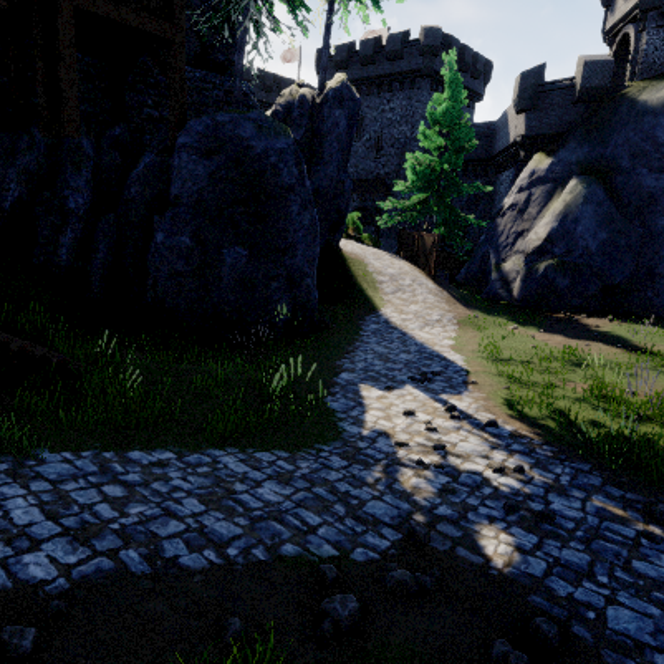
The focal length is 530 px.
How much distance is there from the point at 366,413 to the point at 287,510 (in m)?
4.30

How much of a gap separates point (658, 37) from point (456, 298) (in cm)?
1696

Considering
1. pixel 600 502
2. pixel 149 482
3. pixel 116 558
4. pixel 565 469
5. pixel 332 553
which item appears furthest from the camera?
pixel 565 469

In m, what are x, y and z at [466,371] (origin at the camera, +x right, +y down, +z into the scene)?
(3.34, 1.03, 13.58)

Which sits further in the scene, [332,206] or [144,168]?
[332,206]

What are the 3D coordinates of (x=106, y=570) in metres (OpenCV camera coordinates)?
(-1.92, 2.03, 4.30)

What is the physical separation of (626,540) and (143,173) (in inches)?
532

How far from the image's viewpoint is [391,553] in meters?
5.77

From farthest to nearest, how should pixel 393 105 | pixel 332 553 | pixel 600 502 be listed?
pixel 393 105
pixel 600 502
pixel 332 553

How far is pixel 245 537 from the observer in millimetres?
5328

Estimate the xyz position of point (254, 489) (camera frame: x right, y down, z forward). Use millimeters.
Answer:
(-994, 1977, 6505)

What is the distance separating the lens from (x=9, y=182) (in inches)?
463

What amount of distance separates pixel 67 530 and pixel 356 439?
509 centimetres

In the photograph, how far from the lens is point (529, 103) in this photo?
29.6 meters

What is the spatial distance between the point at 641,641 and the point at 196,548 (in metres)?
4.17

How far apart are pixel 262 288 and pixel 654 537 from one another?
36.8 ft

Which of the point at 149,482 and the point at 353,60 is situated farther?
the point at 353,60

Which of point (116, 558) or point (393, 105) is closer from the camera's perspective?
point (116, 558)

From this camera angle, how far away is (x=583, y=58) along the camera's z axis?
88.6 ft

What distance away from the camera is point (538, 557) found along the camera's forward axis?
6.01m

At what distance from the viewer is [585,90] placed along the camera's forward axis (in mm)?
27128

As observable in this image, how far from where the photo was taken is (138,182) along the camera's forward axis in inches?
564

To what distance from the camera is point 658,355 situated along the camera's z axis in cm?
1553
